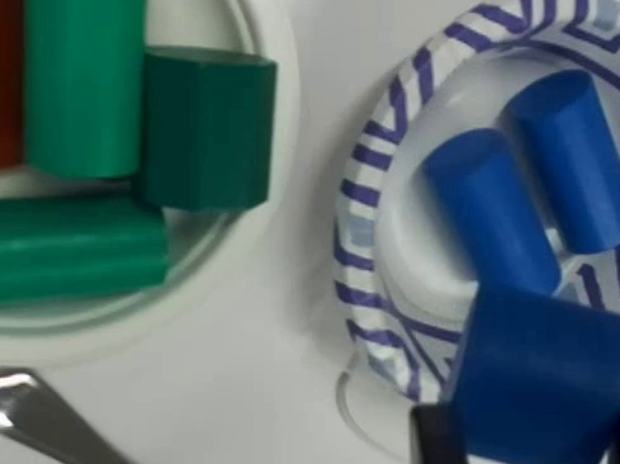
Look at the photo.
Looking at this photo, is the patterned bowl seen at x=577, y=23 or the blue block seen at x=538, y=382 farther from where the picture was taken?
The more distant is the patterned bowl.
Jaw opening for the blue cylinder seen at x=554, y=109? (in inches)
About 1.0 in, judging by the image.
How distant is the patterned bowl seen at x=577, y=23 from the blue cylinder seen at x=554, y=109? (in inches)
Roughly 1.2 in in a straight line.
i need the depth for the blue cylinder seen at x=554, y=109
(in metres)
Roughly 0.303 m from the viewpoint.
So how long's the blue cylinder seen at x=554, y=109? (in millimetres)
It's about 63 mm long.
